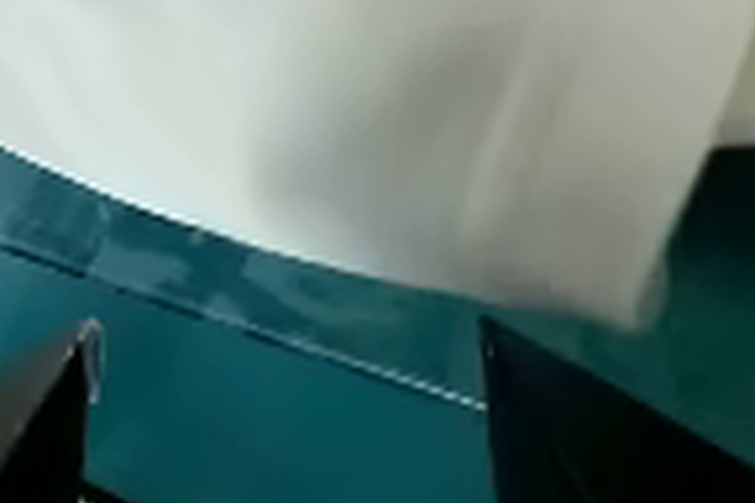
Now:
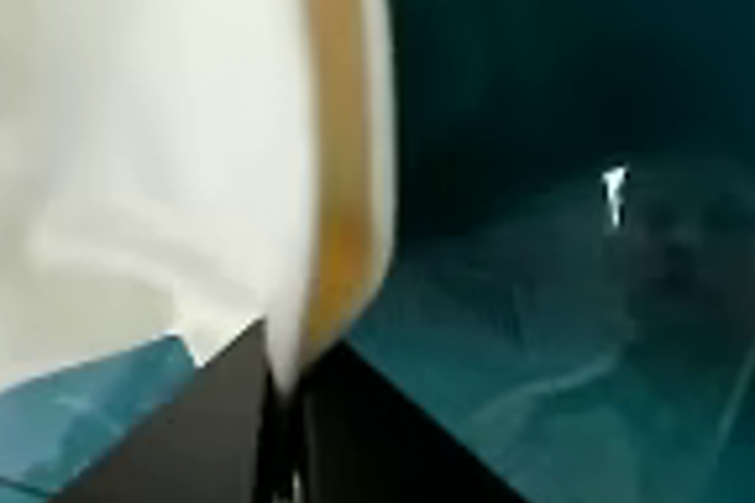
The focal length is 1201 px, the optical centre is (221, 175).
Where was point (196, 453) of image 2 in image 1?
on the gripper
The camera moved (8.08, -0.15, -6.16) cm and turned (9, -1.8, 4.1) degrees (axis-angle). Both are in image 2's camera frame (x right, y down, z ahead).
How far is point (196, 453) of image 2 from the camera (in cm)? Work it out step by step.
In image 1: it moves with the camera, so can't triangulate
Depth by eye ≈ 12.1 cm
